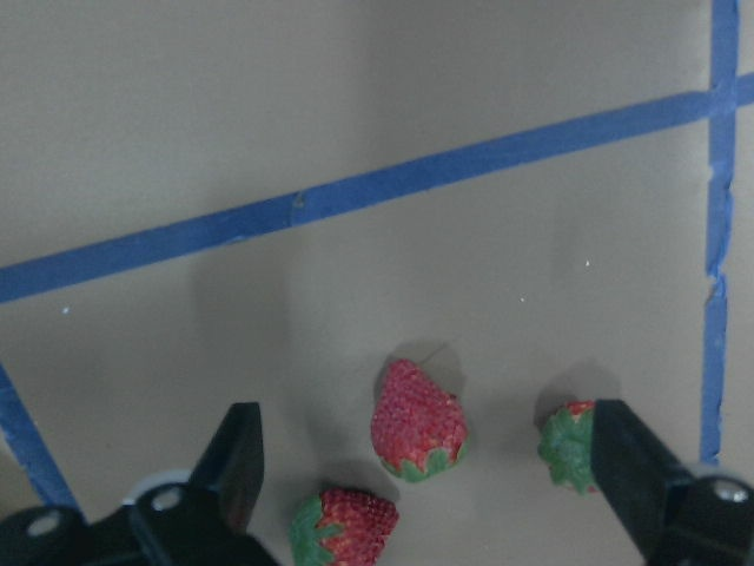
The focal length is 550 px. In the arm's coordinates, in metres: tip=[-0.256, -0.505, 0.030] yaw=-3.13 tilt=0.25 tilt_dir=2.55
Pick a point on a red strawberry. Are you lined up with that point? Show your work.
Red strawberry: pixel (420, 430)
Going straight down, the gripper lands at: (415, 393)
Offset right in the image ≈ -0.001 m
Offset up in the image ≈ -0.008 m
Image right, in the arm's axes = (cos(yaw), sin(yaw)) = (cos(-3.13), sin(-3.13)) = (-1.000, -0.012)
Image up, in the arm's axes = (-sin(yaw), cos(yaw)) = (0.012, -1.000)
Move = offset right * image right + offset up * image up = -0.001 * (-1.000, -0.012) + (-0.008) * (0.012, -1.000) = (0.001, 0.008) m
Target = tip + move = (-0.256, -0.505) + (0.001, 0.008) = (-0.255, -0.497) m
Length of the move = sqrt(0.001^2 + 0.008^2) = 0.008 m
Lined up (within 0.02 m)? 0.008 < 0.02, so yes
